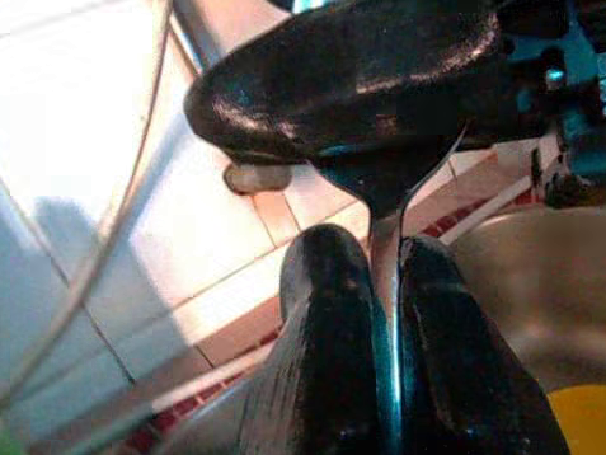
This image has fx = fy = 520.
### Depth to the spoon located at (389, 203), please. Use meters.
0.097 m

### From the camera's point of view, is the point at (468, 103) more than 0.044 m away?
yep

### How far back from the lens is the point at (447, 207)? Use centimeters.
50.2 cm

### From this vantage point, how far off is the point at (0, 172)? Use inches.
15.3 in

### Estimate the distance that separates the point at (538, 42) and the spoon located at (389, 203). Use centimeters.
3.8 cm

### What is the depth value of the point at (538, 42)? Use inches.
3.3 in

